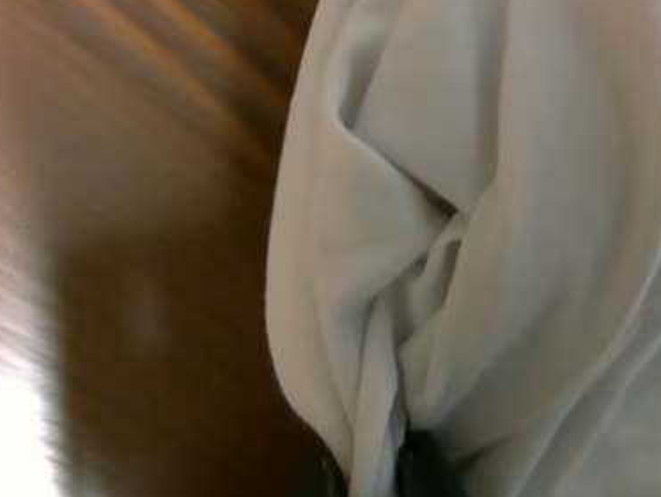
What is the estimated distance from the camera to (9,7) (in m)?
0.094

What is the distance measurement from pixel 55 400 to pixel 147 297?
0.90 inches

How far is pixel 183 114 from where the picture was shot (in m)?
0.102

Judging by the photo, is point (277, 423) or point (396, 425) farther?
point (277, 423)

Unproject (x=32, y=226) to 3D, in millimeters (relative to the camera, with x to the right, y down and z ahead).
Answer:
(-48, -4, 98)

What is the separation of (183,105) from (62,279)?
36mm

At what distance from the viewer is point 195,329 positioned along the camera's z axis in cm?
10.5

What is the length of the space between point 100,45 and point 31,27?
10 mm

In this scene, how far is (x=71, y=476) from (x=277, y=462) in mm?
36

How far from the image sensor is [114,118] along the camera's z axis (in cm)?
9.9

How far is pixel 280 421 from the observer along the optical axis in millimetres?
110

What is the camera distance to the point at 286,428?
111 mm

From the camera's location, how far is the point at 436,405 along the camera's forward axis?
9.1 cm

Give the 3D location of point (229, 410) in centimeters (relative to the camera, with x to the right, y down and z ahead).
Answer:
(-1.9, 3.0, 10.8)

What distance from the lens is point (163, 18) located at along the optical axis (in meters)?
0.100

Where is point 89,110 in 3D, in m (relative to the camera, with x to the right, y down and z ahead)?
(-0.040, -0.023, 0.098)

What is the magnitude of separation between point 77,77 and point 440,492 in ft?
0.278

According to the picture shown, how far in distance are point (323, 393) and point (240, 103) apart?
0.171 feet

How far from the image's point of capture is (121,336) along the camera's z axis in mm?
102
